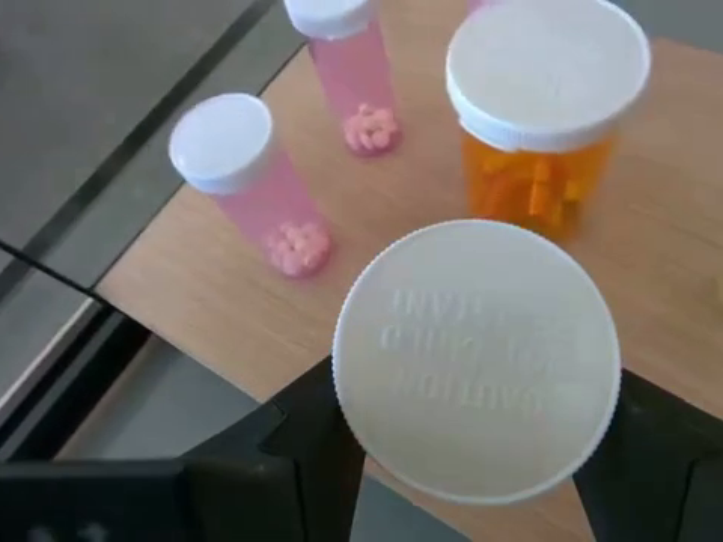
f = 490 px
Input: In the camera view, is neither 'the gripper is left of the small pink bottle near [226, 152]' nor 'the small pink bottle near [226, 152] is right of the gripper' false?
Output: no
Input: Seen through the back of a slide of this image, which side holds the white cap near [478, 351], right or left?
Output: left
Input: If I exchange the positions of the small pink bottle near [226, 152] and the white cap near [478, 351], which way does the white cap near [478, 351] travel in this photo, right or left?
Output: left
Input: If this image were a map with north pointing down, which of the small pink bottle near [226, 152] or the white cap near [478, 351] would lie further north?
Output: the white cap
